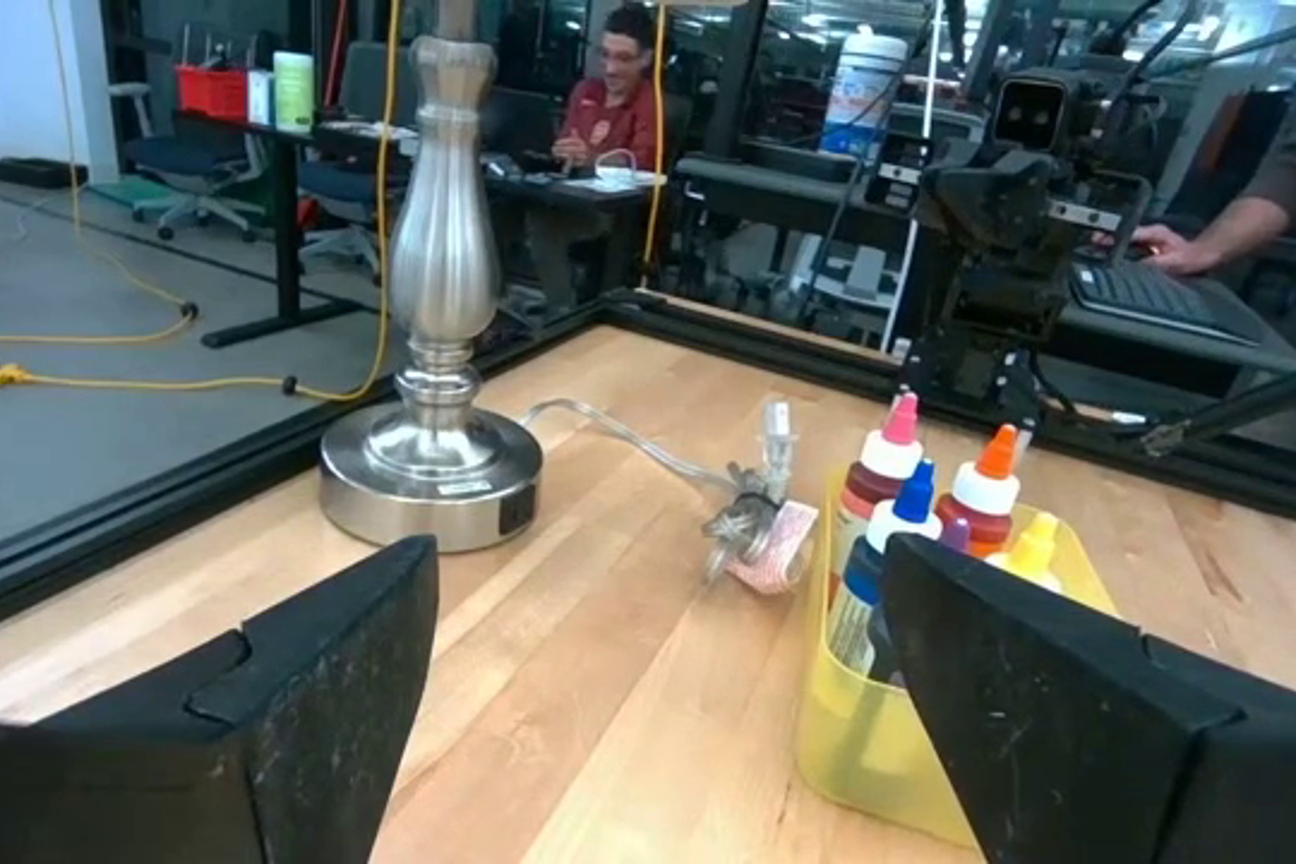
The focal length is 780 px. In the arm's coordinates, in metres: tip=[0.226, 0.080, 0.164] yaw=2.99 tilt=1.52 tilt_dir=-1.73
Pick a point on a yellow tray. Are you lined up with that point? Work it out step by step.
Yellow tray: at (867, 764)
Where the gripper would land if lowered straight down: below the picture
Error right in the picture ≈ 0.110 m
Error up in the picture ≈ 0.115 m
Picture right, in the arm's axes = (cos(yaw), sin(yaw)) = (cos(2.99), sin(2.99)) = (-0.989, 0.151)
Picture up, in the arm's axes = (-sin(yaw), cos(yaw)) = (-0.151, -0.989)
Move = error right * picture right + error up * picture up = 0.110 * (-0.989, 0.151) + 0.115 * (-0.151, -0.989) = (-0.126, -0.097) m
New position = tip + move = (0.226, 0.080) + (-0.126, -0.097) = (0.100, -0.017) m
Length of the move = sqrt((-0.126)^2 + (-0.097)^2) = 0.159 m
Lined up (within 0.02 m)? 0.159 >= 0.02, so no
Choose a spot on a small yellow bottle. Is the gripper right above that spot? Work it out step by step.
Small yellow bottle: at (1028, 553)
Where the gripper would land if lowered straight down: below the picture
Error right in the picture ≈ 0.228 m
Error up in the picture ≈ 0.245 m
Picture right, in the arm's axes = (cos(yaw), sin(yaw)) = (cos(2.99), sin(2.99)) = (-0.989, 0.151)
Picture up, in the arm's axes = (-sin(yaw), cos(yaw)) = (-0.151, -0.989)
Move = error right * picture right + error up * picture up = 0.228 * (-0.989, 0.151) + 0.245 * (-0.151, -0.989) = (-0.262, -0.208) m
New position = tip + move = (0.226, 0.080) + (-0.262, -0.208) = (-0.036, -0.128) m
Length of the move = sqrt((-0.262)^2 + (-0.208)^2) = 0.335 m
Lined up (within 0.02 m)? 0.335 >= 0.02, so no
